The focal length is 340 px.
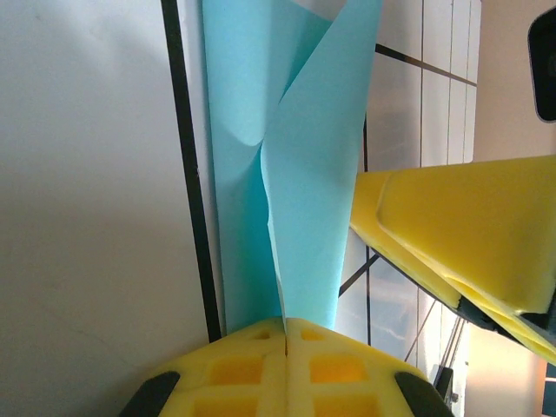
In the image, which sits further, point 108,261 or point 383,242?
point 383,242

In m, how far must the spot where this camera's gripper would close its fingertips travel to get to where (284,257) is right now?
0.021

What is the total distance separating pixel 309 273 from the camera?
0.333 feet

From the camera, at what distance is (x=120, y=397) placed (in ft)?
0.214

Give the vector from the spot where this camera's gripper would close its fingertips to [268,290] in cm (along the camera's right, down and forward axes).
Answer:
(-0.4, -1.1, 0.6)

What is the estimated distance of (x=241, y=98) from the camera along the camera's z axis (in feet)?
0.272

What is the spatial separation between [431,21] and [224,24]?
0.702 ft

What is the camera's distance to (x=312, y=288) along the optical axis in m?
0.103

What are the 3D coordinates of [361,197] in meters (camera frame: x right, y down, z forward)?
(0.029, -0.004, 0.117)

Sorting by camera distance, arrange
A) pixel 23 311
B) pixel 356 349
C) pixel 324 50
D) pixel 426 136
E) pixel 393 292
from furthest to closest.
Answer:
pixel 426 136
pixel 393 292
pixel 324 50
pixel 356 349
pixel 23 311

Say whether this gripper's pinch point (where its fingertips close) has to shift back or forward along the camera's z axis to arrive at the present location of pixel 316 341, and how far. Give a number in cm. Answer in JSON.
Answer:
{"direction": "back", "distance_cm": 1.7}

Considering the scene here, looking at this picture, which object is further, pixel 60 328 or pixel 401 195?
pixel 401 195

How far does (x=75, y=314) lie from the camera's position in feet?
0.188

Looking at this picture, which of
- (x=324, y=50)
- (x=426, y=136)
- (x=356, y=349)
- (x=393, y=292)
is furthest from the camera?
(x=426, y=136)

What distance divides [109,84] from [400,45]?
0.169 m

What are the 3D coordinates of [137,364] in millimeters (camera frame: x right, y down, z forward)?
(-28, 31, 68)

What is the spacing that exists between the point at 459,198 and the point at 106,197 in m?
0.071

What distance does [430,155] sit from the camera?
10.15 inches

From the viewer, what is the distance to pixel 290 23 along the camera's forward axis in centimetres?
9.7

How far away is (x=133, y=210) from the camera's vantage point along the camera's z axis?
0.212 ft

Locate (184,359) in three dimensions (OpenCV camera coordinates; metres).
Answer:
(-0.018, 0.030, 0.069)

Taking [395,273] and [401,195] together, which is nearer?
[401,195]

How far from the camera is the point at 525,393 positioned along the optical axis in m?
0.558

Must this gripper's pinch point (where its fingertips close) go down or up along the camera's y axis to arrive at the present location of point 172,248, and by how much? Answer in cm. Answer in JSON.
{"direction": "up", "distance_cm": 2.6}

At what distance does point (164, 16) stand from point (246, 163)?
3.6cm

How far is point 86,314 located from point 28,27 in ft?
0.149

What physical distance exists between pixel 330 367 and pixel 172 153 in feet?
0.183
